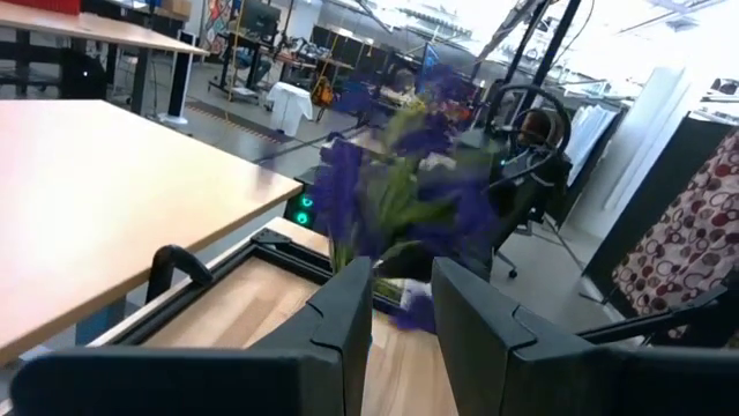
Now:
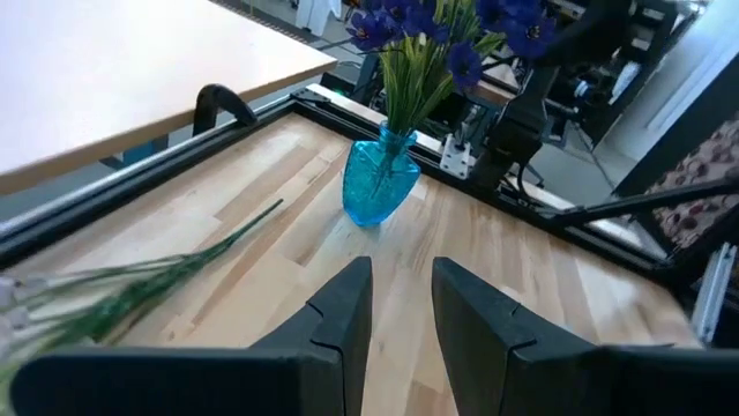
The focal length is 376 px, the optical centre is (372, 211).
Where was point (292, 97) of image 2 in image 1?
[252, 242]
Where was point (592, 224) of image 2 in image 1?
hidden
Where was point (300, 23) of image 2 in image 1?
[274, 125]
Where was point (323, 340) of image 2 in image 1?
on the gripper
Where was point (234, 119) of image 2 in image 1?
[190, 279]
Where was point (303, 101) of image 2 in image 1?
[262, 244]
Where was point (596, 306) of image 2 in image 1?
out of view
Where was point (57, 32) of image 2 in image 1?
[17, 194]
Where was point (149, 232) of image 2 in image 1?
out of view
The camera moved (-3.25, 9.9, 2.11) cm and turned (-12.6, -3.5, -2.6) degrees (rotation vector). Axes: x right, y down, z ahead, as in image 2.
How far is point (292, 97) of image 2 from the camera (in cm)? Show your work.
Same point in image 1: (252, 242)
Lens distortion: small
With the camera's turn undone = (252, 242) rotated by (12.6, 3.5, 2.6) degrees = (277, 154)
Disparity in y = 154 − 97 = 57 px
Pixels from centre = 154 − 211 = -57 px
Depth = (focal length × move down − pixels from centre × move ahead) ÷ disparity = (376 × 9.9 − (-57) × 2.11) ÷ 57 = (3722.4 − (-120.27)) ÷ 57 = 3842.67 ÷ 57 = 67.4 cm
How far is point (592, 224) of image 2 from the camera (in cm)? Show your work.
Same point in image 1: hidden, so can't triangulate
Depth ≈ 68.1 cm
